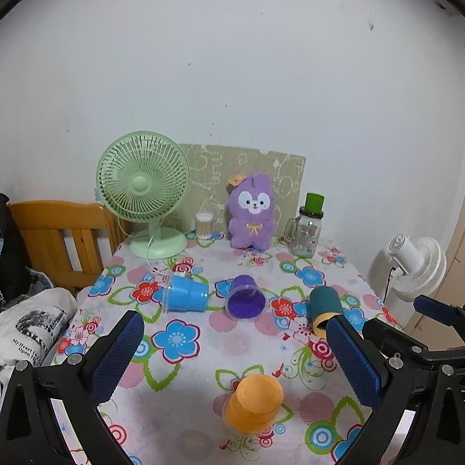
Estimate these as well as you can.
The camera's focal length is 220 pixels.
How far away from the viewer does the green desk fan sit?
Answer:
Approx. 0.423 m.
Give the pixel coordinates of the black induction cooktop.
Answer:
This photo doesn't show any black induction cooktop.
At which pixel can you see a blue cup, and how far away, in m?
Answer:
[186, 293], 0.380 m
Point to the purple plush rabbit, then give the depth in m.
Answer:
[251, 212], 0.606 m
